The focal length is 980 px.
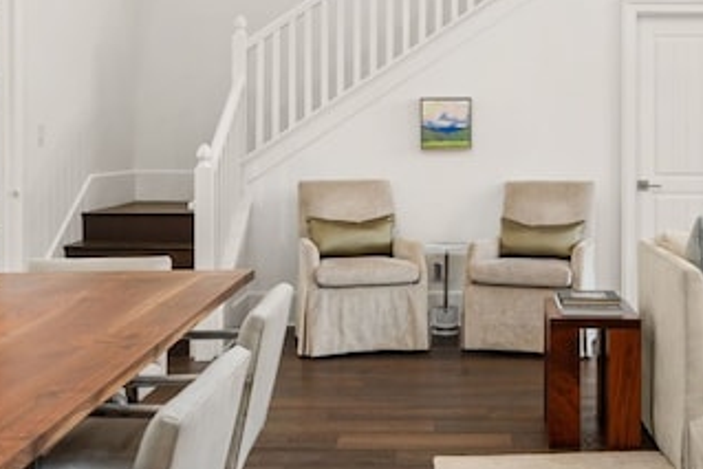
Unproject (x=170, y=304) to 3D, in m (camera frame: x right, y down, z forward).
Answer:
(-0.46, 0.18, 2.62)

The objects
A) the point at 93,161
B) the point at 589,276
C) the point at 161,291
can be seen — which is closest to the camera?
the point at 161,291

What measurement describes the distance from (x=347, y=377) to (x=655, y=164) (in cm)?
256

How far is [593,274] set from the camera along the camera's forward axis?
594 cm

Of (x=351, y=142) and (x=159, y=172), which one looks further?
(x=159, y=172)

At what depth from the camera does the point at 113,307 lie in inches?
102

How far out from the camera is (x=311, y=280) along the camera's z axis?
5513 mm

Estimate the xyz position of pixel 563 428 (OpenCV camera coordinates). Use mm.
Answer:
(835, 760, 3865)

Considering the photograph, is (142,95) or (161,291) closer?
(161,291)

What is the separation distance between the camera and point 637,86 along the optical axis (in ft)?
20.0

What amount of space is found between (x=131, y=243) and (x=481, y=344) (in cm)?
227

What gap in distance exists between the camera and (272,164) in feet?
20.6

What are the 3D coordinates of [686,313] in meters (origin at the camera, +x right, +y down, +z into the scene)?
(1.16, 0.28, 3.34)

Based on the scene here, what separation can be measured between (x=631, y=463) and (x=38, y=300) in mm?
2212

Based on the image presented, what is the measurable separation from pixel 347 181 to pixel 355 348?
1.09 metres

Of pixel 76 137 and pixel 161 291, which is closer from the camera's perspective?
pixel 161 291

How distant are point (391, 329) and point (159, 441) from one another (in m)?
4.01

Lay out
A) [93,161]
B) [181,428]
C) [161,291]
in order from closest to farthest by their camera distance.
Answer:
[181,428]
[161,291]
[93,161]

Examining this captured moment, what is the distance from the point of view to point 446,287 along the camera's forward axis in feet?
19.8

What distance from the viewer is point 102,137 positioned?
6932 mm

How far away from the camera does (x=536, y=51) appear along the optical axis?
611 cm

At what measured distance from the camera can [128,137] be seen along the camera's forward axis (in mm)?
7497

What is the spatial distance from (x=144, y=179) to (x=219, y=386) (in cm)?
602
